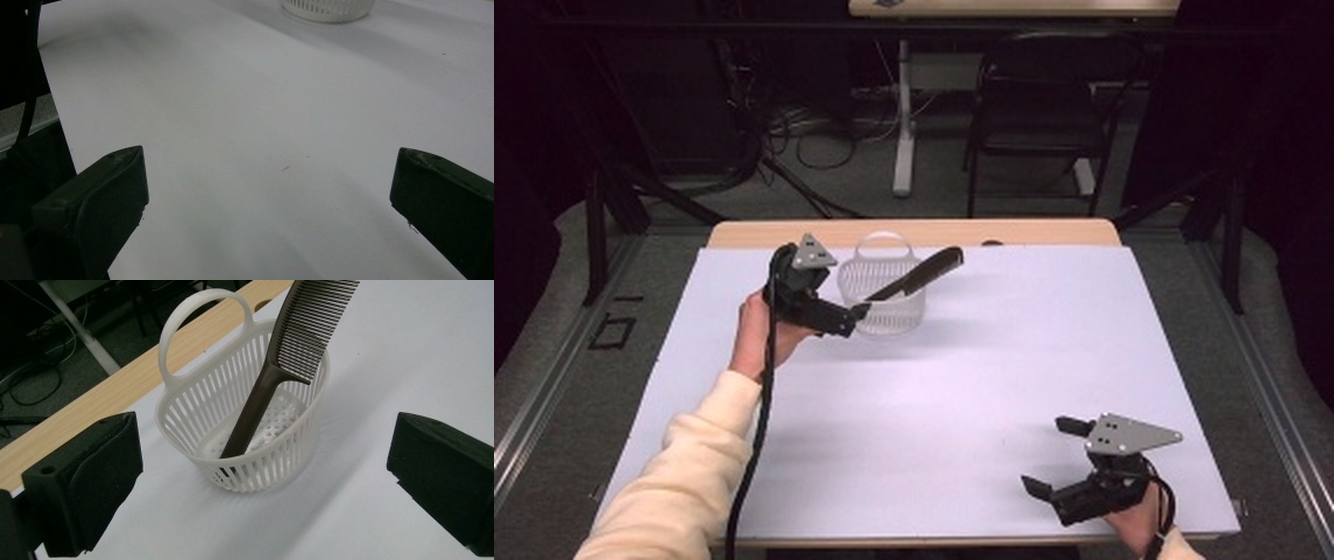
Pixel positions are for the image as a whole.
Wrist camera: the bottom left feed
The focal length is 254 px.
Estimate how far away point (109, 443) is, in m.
0.074
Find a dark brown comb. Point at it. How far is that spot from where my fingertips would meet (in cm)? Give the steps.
Where the fingertips would meet: pixel (269, 424), depth ≈ 11.2 cm
Dark brown comb: pixel (291, 354), depth ≈ 20.2 cm
Ahead = object depth - fingertip depth = 20.2 - 11.2 = 9.0 cm
Right of the fingertips ≈ 2.6 cm
Down from the fingertips ≈ -5.4 cm
Straight-line distance = √(ahead² + right² + down²) = √(9.0² + 2.6² + (-5.4)²) = 10.8 cm
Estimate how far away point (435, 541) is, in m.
0.194
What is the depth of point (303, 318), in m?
0.196
